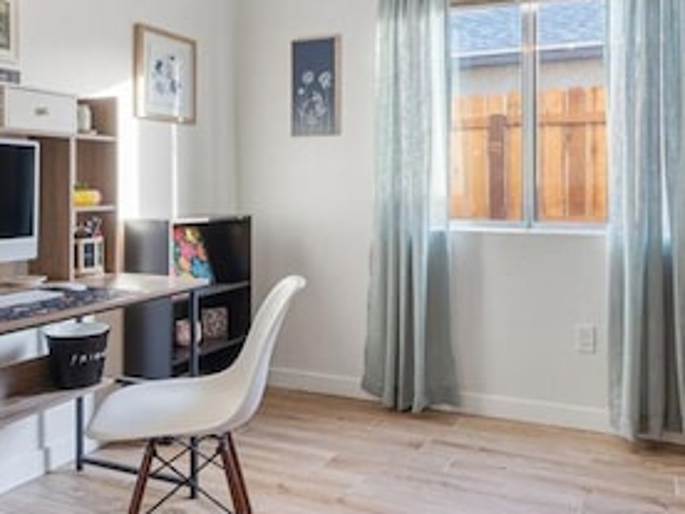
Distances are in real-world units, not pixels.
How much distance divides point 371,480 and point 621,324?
1295 mm

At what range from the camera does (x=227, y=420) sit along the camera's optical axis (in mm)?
1901

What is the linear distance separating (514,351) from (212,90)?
2.11 metres

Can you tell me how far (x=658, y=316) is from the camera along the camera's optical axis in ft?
9.77

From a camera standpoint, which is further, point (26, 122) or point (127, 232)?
point (127, 232)

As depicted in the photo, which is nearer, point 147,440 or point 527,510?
point 147,440

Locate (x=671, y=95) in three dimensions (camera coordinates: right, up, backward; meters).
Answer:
(1.39, 0.69, -2.86)

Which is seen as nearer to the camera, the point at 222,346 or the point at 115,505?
the point at 115,505

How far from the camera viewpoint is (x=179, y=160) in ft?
11.5

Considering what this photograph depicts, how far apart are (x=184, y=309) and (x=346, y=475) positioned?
109 centimetres

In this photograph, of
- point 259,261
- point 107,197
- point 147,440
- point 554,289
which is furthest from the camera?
point 259,261

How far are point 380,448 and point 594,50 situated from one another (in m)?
2.07

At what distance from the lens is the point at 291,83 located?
3.75 metres

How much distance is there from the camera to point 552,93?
129 inches

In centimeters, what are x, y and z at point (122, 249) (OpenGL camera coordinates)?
(-98, 4, -302)

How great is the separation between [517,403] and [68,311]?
2228mm

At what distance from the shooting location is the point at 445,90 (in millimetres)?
3280

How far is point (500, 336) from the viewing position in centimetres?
342

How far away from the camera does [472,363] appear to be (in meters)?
3.48

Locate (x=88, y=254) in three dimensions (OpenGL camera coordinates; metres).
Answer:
(-1.02, 0.02, -2.71)

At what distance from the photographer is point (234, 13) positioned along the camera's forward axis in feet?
12.6

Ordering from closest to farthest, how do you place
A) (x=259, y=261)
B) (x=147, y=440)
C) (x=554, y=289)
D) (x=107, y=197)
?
(x=147, y=440), (x=107, y=197), (x=554, y=289), (x=259, y=261)

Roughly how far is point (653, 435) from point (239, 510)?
6.45 feet
